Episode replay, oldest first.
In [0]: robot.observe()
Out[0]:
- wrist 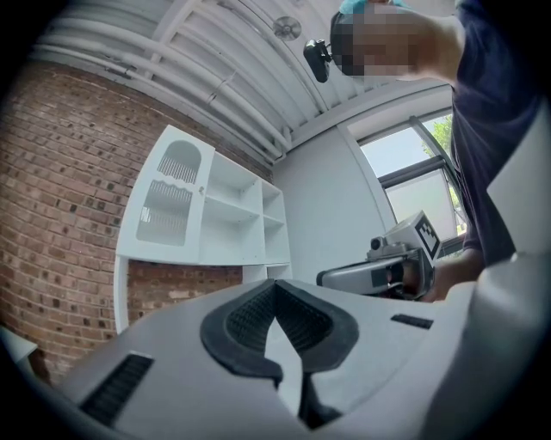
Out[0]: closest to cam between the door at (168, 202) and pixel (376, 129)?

the door at (168, 202)

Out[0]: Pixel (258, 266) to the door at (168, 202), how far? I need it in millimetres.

608 mm

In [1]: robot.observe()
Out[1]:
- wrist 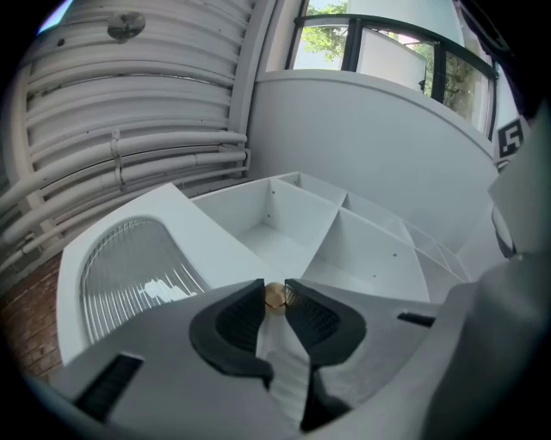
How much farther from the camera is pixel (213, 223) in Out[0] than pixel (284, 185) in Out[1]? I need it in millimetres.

285 mm

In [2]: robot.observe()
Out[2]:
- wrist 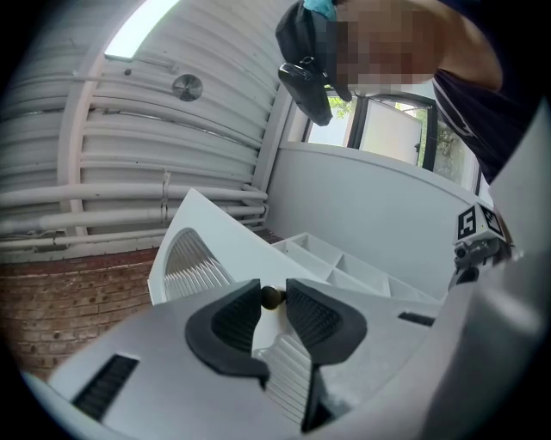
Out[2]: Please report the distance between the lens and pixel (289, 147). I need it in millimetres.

1379 mm

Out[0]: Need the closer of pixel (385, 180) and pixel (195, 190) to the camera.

pixel (195, 190)

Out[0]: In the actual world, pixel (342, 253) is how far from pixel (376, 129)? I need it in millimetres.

1579 mm

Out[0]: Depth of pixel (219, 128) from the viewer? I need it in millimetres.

1116 mm

